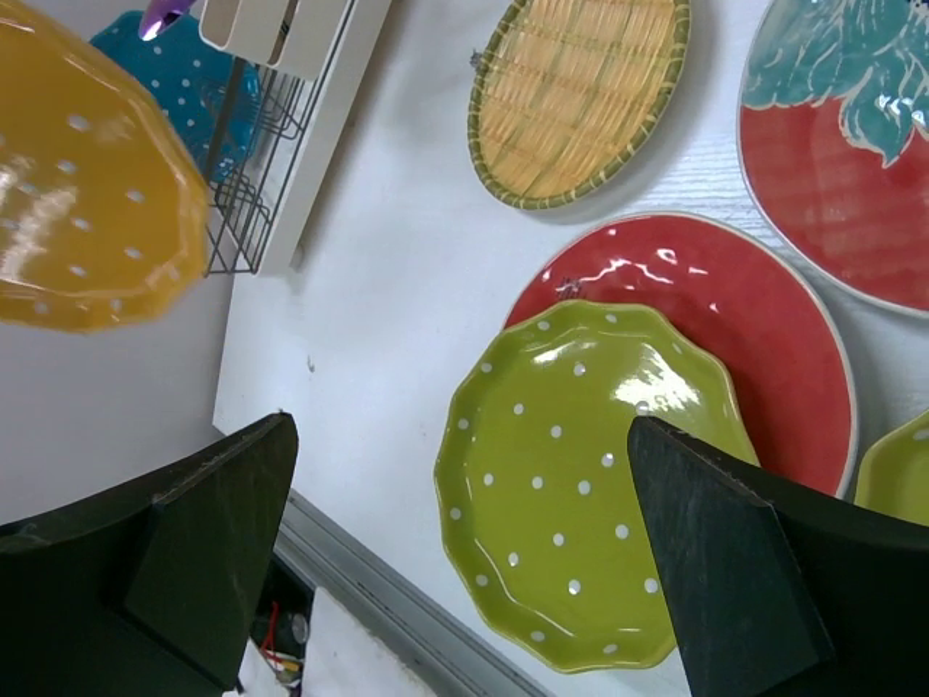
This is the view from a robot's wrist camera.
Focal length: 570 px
[request] how far to the orange bowl at (x=87, y=189) from the fingertips
(Unit: centimeters) A rough figure will do.
[reply] about 24 centimetres
[request] Along the line the hand is pointing, how far ahead of the fingertips does the green bowl at (x=581, y=510) lie? (Unit: centimeters) A rough figure will do.
[reply] about 5 centimetres
[request] The red bowl at (x=768, y=349), left of the hand or right of it?
[reply] right
[request] lateral delta fingertips to the green bowl at (x=581, y=510)
(Unit: centimeters) A rough figure will do.
[reply] right 7 centimetres
